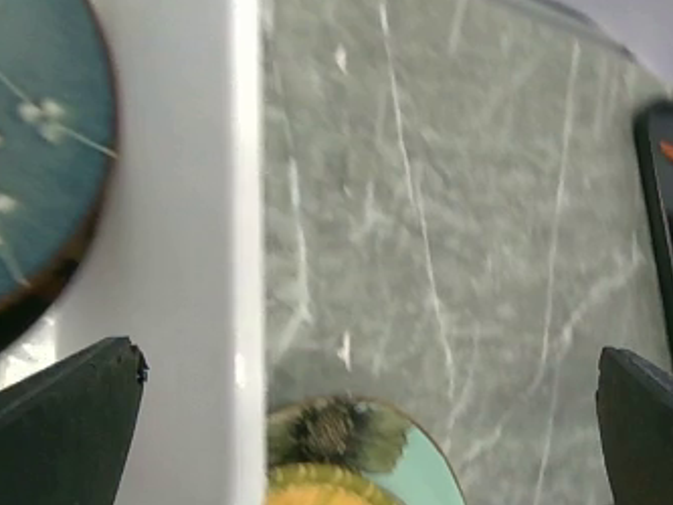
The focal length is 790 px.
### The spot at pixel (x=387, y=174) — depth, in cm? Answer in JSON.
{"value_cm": 55.1}

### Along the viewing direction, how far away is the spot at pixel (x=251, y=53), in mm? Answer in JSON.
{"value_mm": 291}

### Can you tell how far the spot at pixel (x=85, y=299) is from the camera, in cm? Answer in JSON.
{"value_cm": 35.5}

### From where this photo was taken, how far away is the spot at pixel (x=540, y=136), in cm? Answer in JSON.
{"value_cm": 66.6}

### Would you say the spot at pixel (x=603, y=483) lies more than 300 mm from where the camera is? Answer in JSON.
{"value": true}

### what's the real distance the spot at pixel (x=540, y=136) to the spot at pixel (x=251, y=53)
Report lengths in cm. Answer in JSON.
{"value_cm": 42.7}

